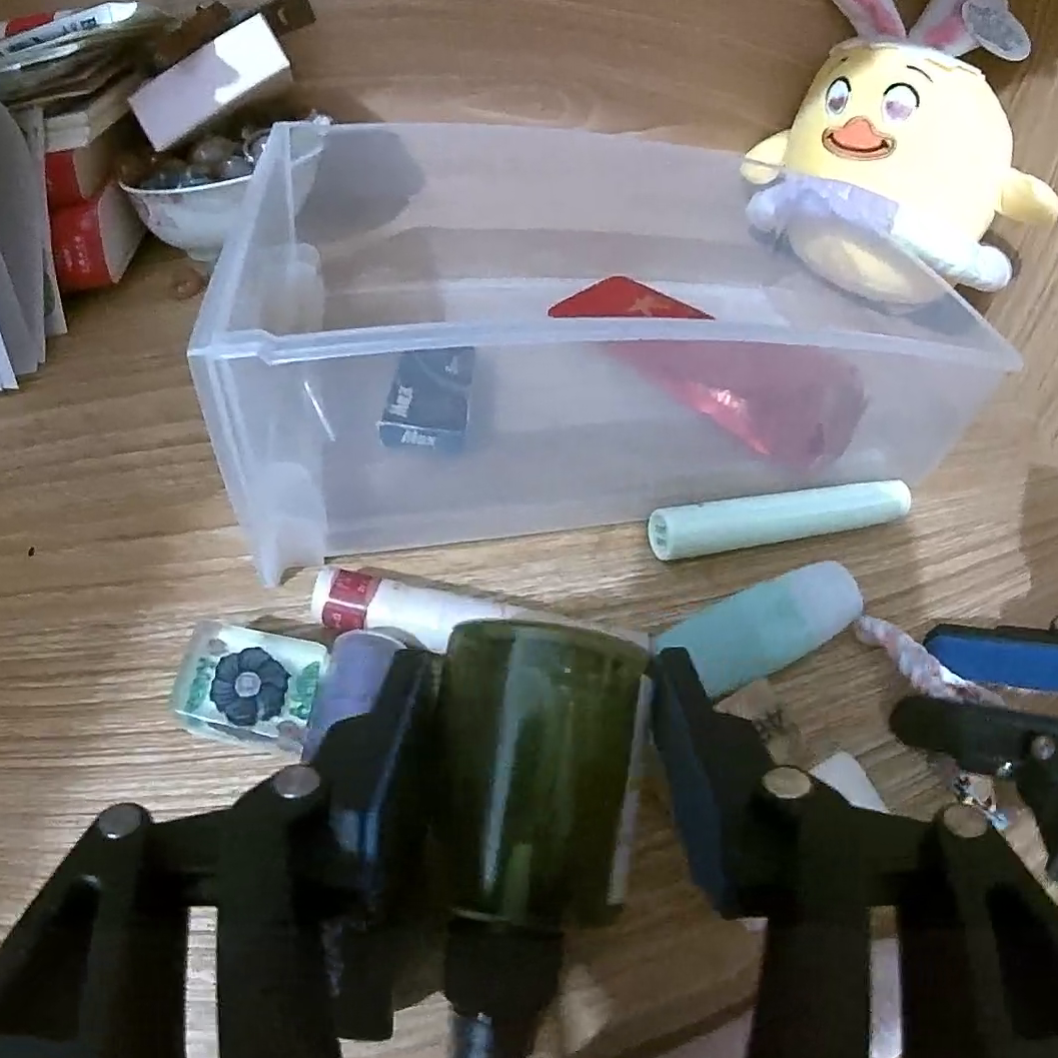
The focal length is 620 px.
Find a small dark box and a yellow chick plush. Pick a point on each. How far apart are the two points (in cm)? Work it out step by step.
Small dark box: pixel (430, 405), depth: about 12.7 cm
Yellow chick plush: pixel (896, 165), depth: about 25.6 cm
Difference in the image plane: about 27.2 cm
Depth difference = 25.6 - 12.7 = 12.9 cm
Straight-line distance = sqrt(difference in the image plane^2 + depth difference^2) = sqrt(27.2^2 + 12.9^2) = 30.1 cm
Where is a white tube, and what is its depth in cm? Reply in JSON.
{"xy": [404, 600], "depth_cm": 14.4}
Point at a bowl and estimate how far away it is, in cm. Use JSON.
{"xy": [190, 196], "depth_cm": 20.5}
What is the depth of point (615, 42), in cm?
29.1
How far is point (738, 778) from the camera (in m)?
0.08
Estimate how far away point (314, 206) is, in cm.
22.1
